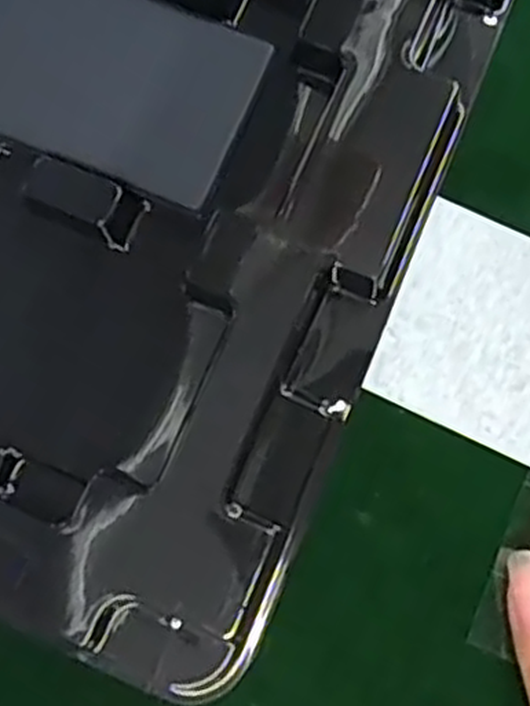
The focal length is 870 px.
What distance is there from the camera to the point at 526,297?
20.5 cm

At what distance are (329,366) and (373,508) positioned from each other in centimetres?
3.5

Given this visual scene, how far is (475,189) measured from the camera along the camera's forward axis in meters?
0.21

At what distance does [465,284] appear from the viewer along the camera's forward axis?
0.675 ft

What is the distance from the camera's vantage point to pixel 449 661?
0.19 meters

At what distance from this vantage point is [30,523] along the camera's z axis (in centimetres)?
16.8

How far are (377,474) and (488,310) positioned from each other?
47 millimetres

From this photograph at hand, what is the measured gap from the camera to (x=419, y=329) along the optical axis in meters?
0.20

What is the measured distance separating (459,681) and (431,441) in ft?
0.17

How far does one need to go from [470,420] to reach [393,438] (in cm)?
1.8

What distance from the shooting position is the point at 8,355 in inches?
7.43

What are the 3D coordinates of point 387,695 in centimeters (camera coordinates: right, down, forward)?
(2.6, 7.2, 18.8)

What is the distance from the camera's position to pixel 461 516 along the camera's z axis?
7.74 inches

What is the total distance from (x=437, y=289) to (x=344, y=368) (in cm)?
3.6

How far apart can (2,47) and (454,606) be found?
160 mm

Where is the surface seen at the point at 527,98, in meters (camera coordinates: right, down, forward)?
(0.066, -0.064, 0.214)

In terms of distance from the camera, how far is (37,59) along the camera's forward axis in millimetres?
193

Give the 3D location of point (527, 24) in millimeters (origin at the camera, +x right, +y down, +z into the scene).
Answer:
(67, -84, 216)
